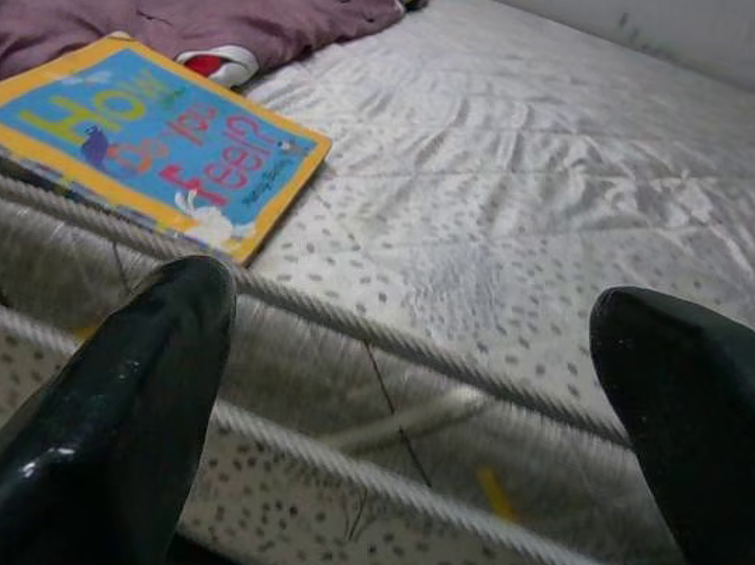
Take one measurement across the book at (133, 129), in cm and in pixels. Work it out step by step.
Real size ≈ 18.6 cm
Endpoints: (17, 76), (291, 202)
Size in the image = √((291 − 17)² + (202 − 76)²) = 302 px
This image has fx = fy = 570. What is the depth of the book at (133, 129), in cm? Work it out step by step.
Depth = focal length × real size / size in the image = 570 × 18.6 / 302 = 35.1 cm
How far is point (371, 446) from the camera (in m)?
0.295
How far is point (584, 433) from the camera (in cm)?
28.5
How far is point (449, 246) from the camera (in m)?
0.392
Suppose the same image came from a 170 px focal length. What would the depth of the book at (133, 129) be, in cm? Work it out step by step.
Depth = focal length × real size / size in the image = 170 × 18.6 / 302 = 10.5 cm
